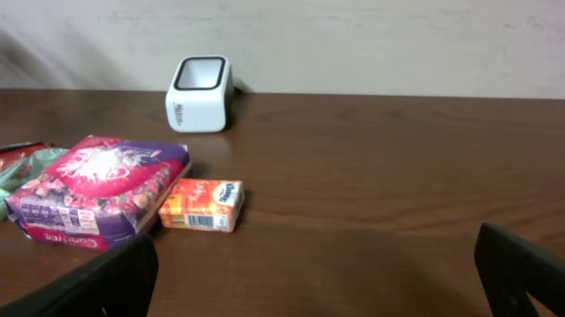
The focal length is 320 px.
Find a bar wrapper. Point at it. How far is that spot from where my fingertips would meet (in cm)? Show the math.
Where the fingertips would meet: at (308, 258), depth ≈ 9.5 cm
Bar wrapper: at (202, 203), depth ≈ 30.6 cm
Forward = object depth - fingertip depth = 30.6 - 9.5 = 21.1 cm
Right of the fingertips ≈ -10.3 cm
Down from the fingertips ≈ 2.4 cm
Straight-line distance = sqrt(forward^2 + right^2 + down^2) = sqrt(21.1^2 + (-10.3)^2 + 2.4^2) = 23.6 cm
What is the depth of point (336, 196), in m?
0.357
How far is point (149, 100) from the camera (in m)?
0.592
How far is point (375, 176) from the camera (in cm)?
38.9
